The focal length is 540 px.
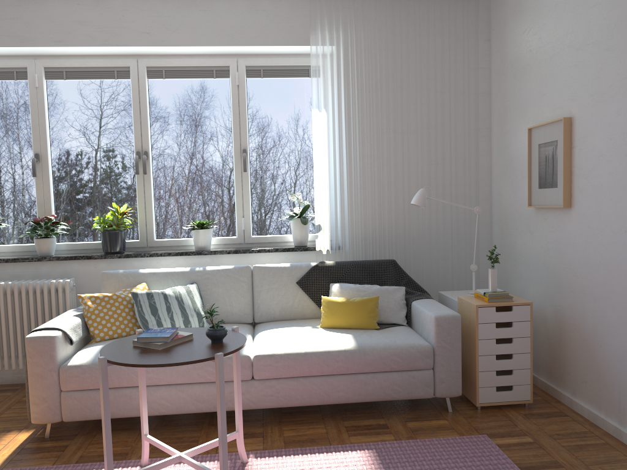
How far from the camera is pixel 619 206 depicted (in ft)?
9.04

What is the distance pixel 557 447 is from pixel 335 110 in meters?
2.63

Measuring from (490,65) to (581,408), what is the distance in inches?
102

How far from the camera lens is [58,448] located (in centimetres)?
290

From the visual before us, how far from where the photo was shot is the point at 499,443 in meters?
2.80

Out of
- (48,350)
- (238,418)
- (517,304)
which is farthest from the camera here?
(517,304)

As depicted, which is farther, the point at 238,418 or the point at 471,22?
the point at 471,22

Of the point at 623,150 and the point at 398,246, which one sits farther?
the point at 398,246

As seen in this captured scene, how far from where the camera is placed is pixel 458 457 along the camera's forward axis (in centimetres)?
264

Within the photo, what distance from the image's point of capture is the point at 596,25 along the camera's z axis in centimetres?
289

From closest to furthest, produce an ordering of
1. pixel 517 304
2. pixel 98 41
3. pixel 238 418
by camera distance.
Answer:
pixel 238 418, pixel 517 304, pixel 98 41

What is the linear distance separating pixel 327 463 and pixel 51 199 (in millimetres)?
2967

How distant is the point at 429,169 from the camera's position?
13.6 ft

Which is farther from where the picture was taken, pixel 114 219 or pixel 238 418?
pixel 114 219

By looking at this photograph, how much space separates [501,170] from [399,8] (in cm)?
142

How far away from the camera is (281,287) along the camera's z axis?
3.79 metres

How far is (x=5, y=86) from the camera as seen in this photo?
4129 millimetres

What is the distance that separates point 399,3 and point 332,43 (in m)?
0.58

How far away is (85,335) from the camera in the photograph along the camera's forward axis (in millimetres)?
3318

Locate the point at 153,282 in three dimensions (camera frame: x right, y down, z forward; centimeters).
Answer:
(-110, 26, 373)

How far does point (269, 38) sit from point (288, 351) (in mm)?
2349

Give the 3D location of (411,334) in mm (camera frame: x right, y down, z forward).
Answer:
(597, 550, 3318)

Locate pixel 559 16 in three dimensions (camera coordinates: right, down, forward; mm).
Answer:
(1467, -1360, 3232)
